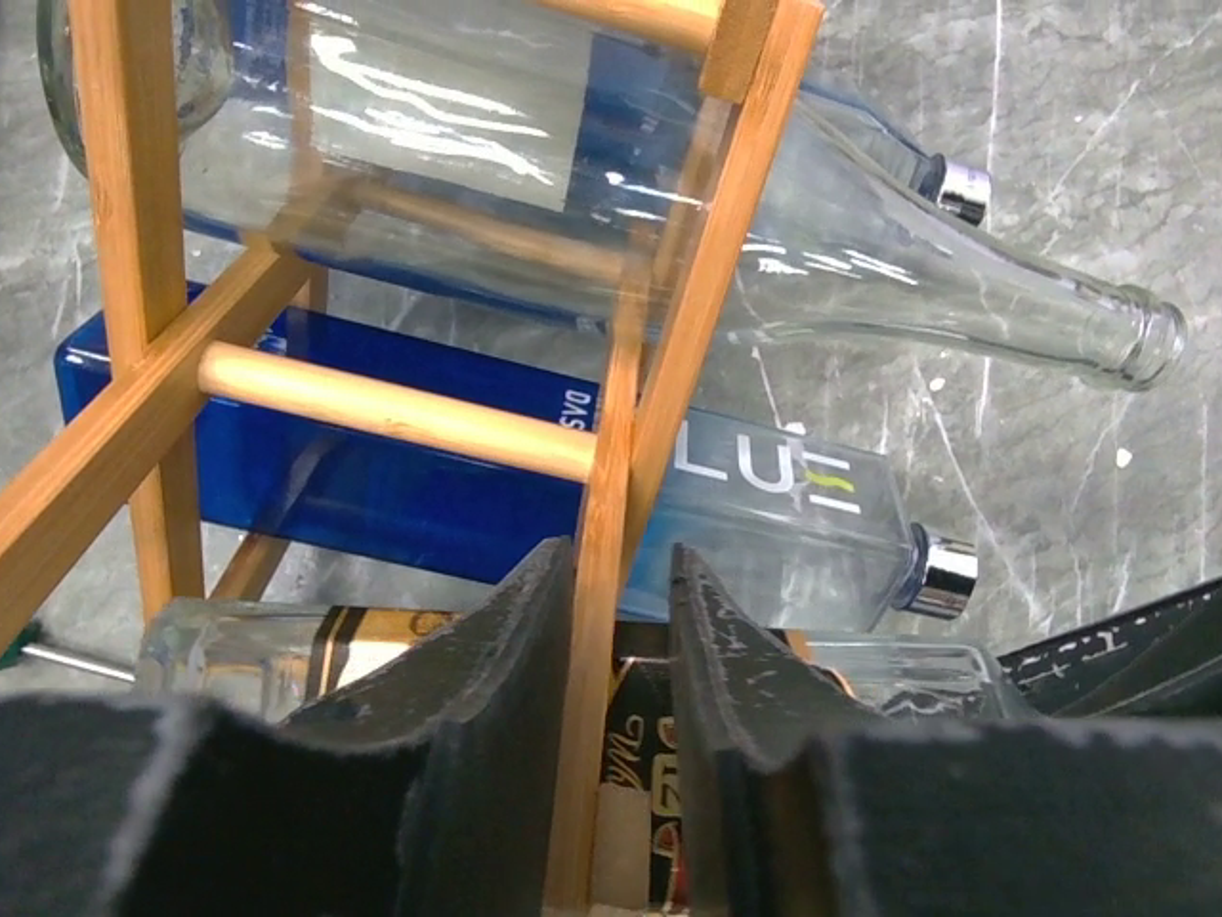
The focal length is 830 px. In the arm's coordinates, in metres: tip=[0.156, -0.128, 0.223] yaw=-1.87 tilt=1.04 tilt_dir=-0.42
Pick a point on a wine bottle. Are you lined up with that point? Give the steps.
Wine bottle: at (493, 119)
Going straight down, the gripper lands at: (606, 563)
Gap right in the picture ≈ -0.027 m
Gap up in the picture ≈ 0.104 m
Picture right, in the arm's axes = (cos(yaw), sin(yaw)) = (cos(-1.87), sin(-1.87)) = (-0.295, -0.956)
Picture up, in the arm's axes = (-sin(yaw), cos(yaw)) = (0.956, -0.295)
Move = gap right × picture right + gap up × picture up = -0.027 × (-0.295, -0.956) + 0.104 × (0.956, -0.295) = (0.107, -0.005) m
Target = tip + move = (0.156, -0.128) + (0.107, -0.005) = (0.263, -0.133) m
Distance to move = √(0.107² + (-0.005)²) = 0.107 m
Lined up (within 0.02 m)? 0.107 ≥ 0.02, so no
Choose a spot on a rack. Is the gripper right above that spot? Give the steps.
Rack: at (115, 459)
Going straight down, the gripper lands at: (606, 563)
Gap right in the picture ≈ -0.100 m
Gap up in the picture ≈ 0.019 m
Picture right, in the arm's axes = (cos(yaw), sin(yaw)) = (cos(-1.87), sin(-1.87)) = (-0.295, -0.956)
Picture up, in the arm's axes = (-sin(yaw), cos(yaw)) = (0.956, -0.295)
Move = gap right × picture right + gap up × picture up = -0.100 × (-0.295, -0.956) + 0.019 × (0.956, -0.295) = (0.048, 0.090) m
Target = tip + move = (0.156, -0.128) + (0.048, 0.090) = (0.204, -0.038) m
Distance to move = √(0.048² + 0.090²) = 0.102 m
Lined up (within 0.02 m)? 0.102 ≥ 0.02, so no
